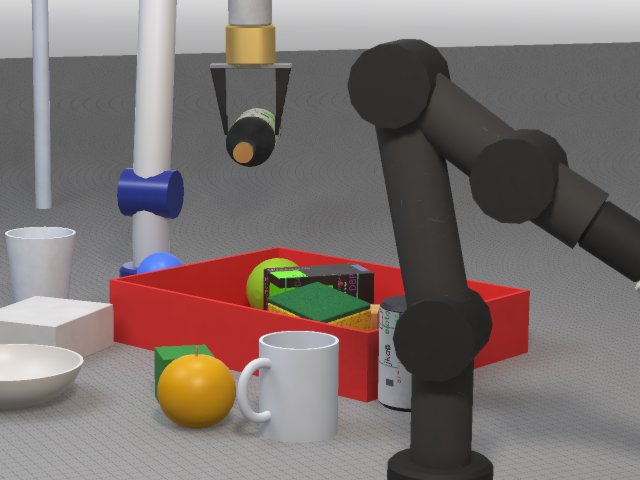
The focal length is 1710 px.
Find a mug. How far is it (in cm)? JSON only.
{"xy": [294, 386], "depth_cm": 165.0}
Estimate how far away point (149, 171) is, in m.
2.299
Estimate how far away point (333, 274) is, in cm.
206.1
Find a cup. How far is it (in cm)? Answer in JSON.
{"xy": [40, 261], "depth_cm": 211.8}
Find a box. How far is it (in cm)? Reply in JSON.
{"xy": [58, 324], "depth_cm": 192.0}
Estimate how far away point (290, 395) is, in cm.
165.2
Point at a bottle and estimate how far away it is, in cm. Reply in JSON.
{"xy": [253, 136], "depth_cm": 265.0}
